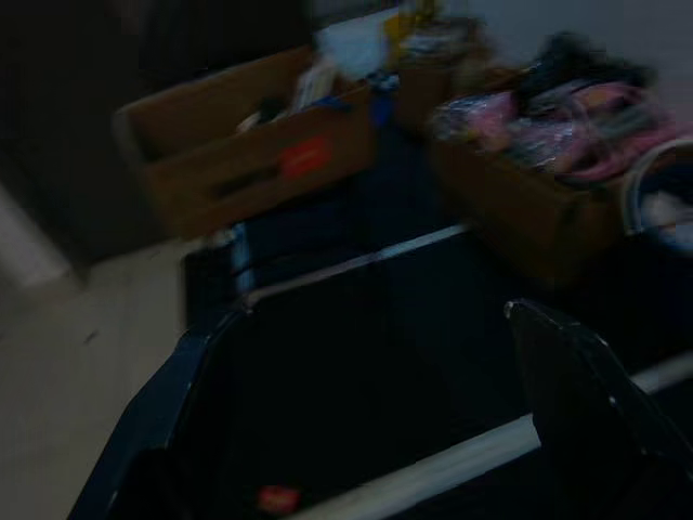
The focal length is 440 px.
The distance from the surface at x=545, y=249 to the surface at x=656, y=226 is 227 millimeters.
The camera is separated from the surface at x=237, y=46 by 1041 millimeters.
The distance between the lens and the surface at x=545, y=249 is 1041 millimeters.
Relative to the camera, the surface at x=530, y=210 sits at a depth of 1021 millimeters.
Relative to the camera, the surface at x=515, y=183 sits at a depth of 1021 millimeters.
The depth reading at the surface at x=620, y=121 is 970 millimeters.
